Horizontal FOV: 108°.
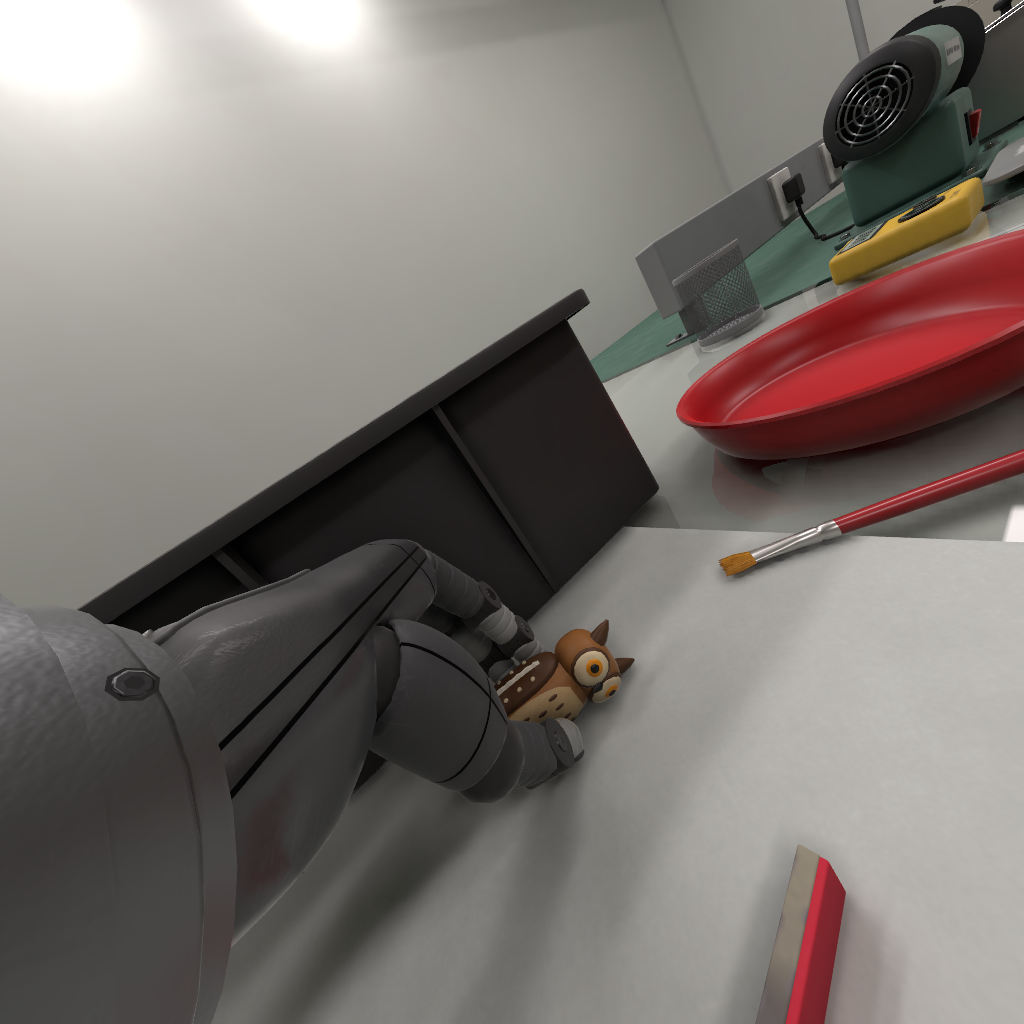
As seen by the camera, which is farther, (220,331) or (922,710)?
(220,331)

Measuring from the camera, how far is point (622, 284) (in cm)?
155.1

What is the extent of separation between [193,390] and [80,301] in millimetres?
244

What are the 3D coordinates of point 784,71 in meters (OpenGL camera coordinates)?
(1.169, 1.889, -1.576)

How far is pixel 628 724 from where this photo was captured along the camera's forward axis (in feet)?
0.413

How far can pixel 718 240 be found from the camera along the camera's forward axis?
25.15 inches

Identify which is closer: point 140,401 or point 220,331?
point 140,401

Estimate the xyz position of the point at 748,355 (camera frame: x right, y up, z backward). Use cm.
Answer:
(18.5, 12.2, -28.7)

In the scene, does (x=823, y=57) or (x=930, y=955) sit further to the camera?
(x=823, y=57)

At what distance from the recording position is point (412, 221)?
3.681 ft

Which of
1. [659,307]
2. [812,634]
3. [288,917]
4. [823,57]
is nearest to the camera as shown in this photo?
[812,634]

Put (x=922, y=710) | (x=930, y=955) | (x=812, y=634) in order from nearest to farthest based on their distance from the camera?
(x=930, y=955) → (x=922, y=710) → (x=812, y=634)

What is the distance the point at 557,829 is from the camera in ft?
0.366

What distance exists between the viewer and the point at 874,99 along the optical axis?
444 millimetres

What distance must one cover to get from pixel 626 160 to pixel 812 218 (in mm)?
900

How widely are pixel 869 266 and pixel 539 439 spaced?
17.13 inches

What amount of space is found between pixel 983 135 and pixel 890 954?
1.085 m

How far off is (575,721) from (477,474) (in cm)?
11.3

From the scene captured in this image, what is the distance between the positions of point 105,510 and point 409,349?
81.4cm

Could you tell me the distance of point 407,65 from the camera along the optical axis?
1120 millimetres

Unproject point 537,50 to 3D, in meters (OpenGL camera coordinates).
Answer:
(0.094, 1.699, -1.353)

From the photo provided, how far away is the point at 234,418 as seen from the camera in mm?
904

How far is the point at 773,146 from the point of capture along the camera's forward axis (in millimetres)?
1731
